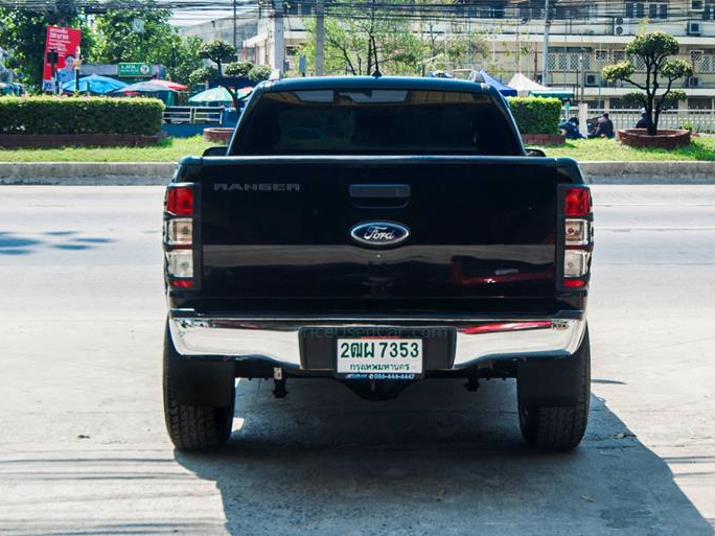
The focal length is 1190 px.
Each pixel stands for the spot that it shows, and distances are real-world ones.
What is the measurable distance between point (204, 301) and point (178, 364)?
1.48 ft

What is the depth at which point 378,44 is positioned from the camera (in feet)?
172

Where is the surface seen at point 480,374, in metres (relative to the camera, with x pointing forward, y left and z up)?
(5.20, -0.54, -0.46)

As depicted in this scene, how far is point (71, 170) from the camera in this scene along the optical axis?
23.5 meters

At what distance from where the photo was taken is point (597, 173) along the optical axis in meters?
24.4

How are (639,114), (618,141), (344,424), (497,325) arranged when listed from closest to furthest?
(497,325), (344,424), (618,141), (639,114)

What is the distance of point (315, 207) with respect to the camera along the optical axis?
4.85 m

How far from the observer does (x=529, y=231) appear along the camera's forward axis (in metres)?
4.85

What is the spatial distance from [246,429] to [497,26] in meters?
68.0

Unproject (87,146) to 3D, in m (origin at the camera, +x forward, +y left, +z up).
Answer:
(27.33, 6.17, 2.77)

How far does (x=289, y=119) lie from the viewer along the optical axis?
22.6 ft

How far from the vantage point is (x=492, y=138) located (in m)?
6.86

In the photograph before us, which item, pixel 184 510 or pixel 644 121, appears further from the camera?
pixel 644 121

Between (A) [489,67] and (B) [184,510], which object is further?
(A) [489,67]

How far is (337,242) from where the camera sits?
15.9ft

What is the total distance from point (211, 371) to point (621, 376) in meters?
3.30

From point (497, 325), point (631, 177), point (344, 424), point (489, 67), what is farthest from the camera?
point (489, 67)

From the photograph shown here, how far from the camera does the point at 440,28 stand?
69.3 m

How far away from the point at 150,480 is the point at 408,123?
263 centimetres

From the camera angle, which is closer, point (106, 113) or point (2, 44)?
point (106, 113)

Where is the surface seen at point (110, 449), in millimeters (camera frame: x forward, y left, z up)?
(5837, 1205, -887)

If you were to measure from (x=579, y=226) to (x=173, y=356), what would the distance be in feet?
6.02

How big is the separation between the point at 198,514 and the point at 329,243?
1217mm
